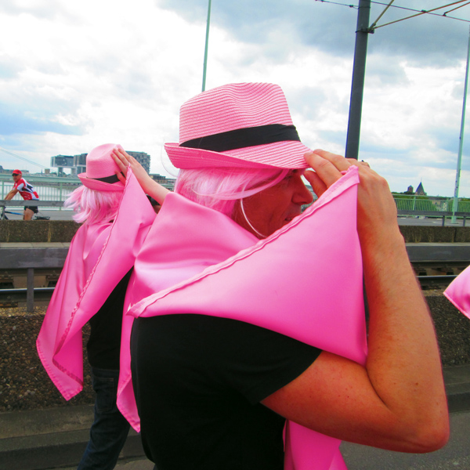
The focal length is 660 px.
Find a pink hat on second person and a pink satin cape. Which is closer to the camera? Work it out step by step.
Pink hat on second person: pixel (238, 130), depth ≈ 122.6 cm
Pink satin cape: pixel (258, 287), depth ≈ 98.4 cm
Comparison: 98.4 < 122.6
Closer: pink satin cape
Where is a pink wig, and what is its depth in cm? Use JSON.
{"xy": [225, 186], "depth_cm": 122.5}
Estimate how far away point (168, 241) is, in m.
1.165
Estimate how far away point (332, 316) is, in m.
1.005
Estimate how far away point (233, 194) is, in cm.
121.6
